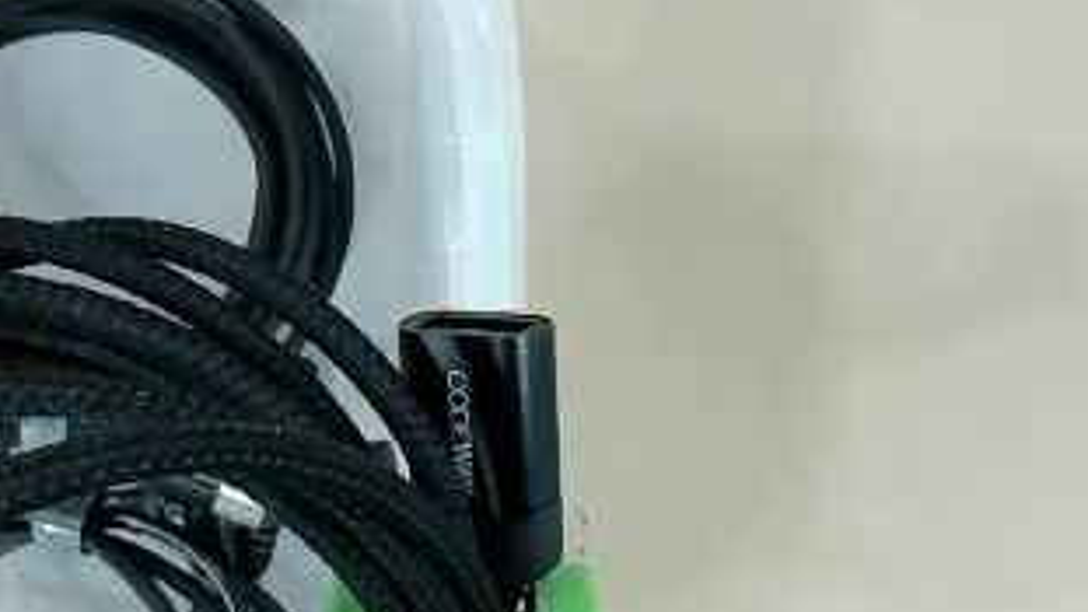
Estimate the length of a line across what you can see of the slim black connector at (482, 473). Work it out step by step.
Real size ≈ 2.8 cm
Endpoints: (476, 314), (486, 565)
Apparent size = √((486 - 476)² + (565 - 314)²) = 251 px
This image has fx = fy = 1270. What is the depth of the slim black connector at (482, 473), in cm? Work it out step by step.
Distance from the camera = focal length × real size / apparent size = 1270 × 2.8 / 251 = 14.2 cm
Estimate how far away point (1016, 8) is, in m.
0.30
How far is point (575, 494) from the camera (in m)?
0.37
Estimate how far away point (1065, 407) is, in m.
0.35
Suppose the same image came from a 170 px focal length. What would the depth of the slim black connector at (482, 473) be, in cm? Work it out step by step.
Distance from the camera = focal length × real size / apparent size = 170 × 2.8 / 251 = 1.9 cm
